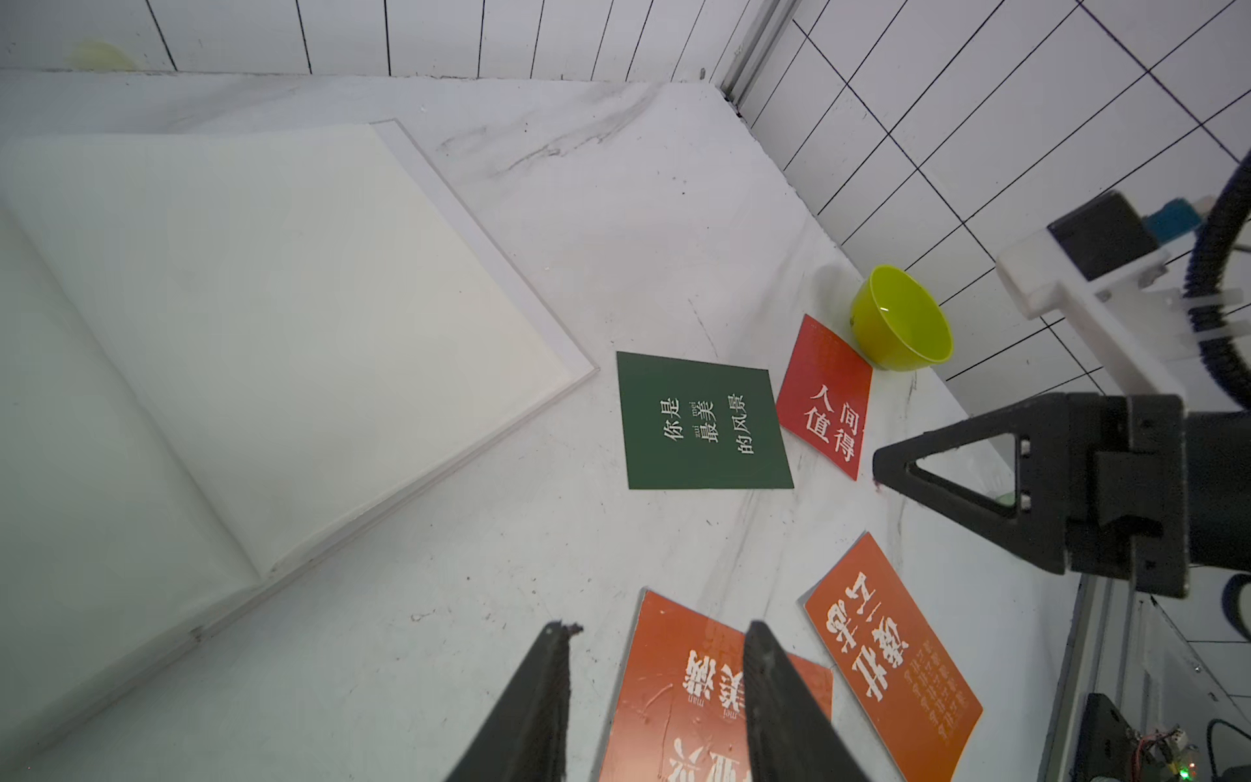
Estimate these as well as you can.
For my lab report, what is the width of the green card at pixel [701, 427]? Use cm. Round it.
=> 10 centimetres.
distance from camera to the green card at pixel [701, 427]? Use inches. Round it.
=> 13 inches.
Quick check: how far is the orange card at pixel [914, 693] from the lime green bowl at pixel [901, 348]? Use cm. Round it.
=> 27 centimetres.
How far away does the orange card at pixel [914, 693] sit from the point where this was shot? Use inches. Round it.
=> 12 inches.
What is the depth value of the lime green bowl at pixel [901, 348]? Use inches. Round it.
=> 17 inches.
